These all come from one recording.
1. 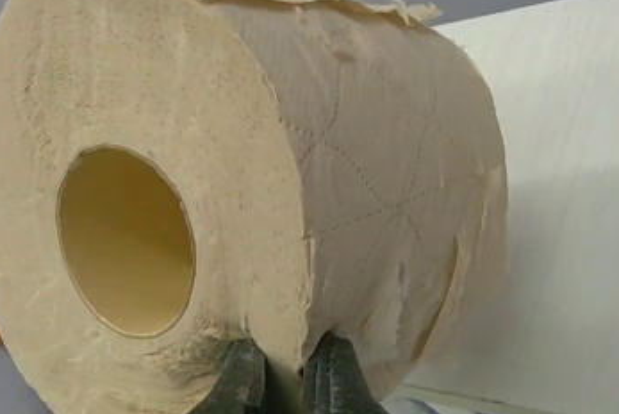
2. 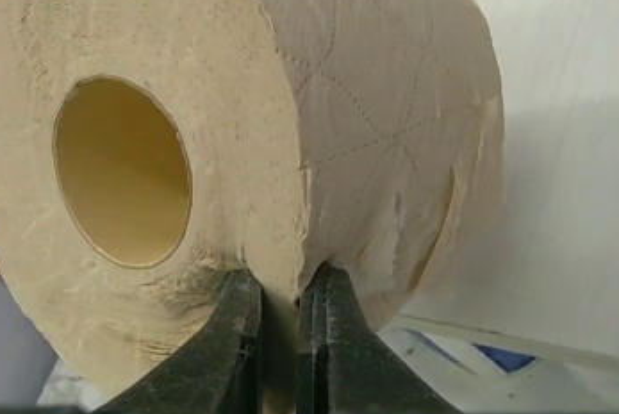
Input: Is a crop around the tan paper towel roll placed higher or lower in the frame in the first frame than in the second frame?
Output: Lower.
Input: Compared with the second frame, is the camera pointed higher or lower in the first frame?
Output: Higher.
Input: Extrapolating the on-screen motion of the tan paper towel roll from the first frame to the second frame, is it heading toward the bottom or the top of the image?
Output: The top.
